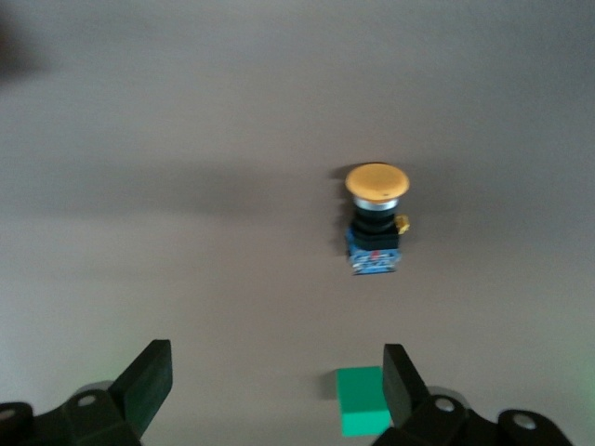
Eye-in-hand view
Forward gap along the gripper's pointing direction between gripper tips and the green cube at pixel column 363, row 403? Report lengths in cm. Number only.
=> 19.0
pointing at the green cube at pixel column 363, row 403: required horizontal and vertical move
Report lengths in cm.
=> right 7.4, down 13.5
